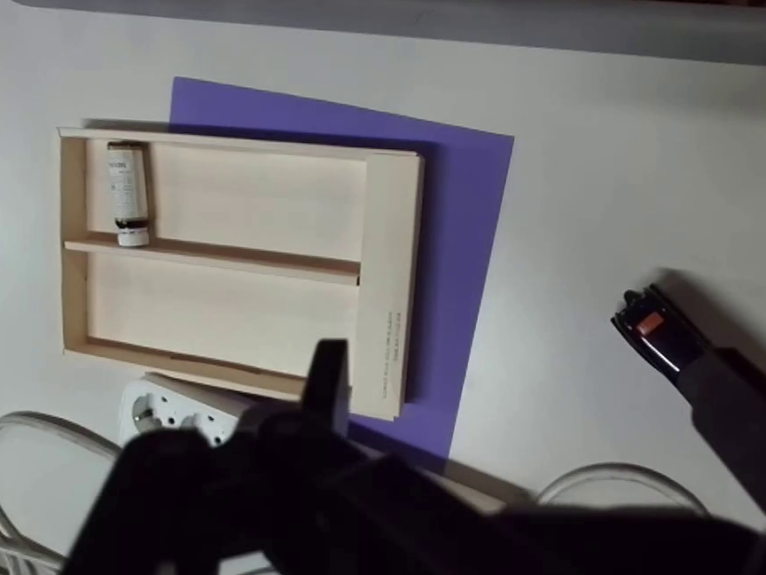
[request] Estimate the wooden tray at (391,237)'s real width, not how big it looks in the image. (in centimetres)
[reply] The wooden tray at (391,237): about 18.3 cm.
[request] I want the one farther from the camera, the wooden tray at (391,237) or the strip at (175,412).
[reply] The strip is further away.
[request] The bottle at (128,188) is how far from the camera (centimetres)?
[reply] The bottle at (128,188) sits about 48.5 cm away.
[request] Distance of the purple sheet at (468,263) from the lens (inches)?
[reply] Depth: 17.7 in.
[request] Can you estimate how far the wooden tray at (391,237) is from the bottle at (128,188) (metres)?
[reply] About 0.207 m apart.
